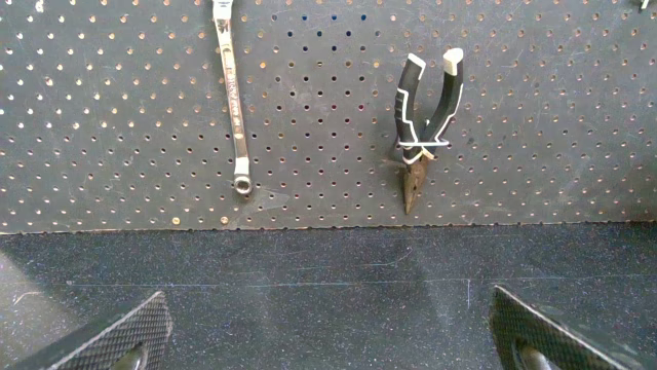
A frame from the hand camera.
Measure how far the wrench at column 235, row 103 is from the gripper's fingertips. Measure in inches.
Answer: approx. 9.8 inches
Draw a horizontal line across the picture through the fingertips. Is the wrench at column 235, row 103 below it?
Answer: no
